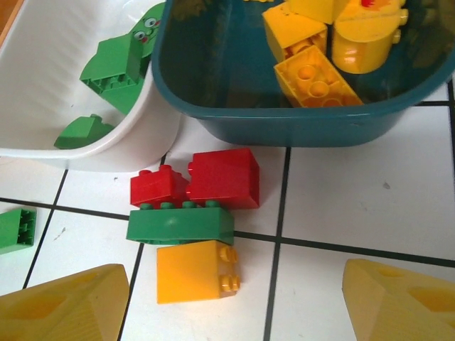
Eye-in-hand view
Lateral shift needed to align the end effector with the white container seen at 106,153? left by 80 mm
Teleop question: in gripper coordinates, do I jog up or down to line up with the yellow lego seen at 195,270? down
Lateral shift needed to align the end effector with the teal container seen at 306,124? right by 37 mm
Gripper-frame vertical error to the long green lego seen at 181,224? down by 32 mm
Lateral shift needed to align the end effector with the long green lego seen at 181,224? left by 30 mm
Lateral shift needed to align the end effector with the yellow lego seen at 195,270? left by 20 mm
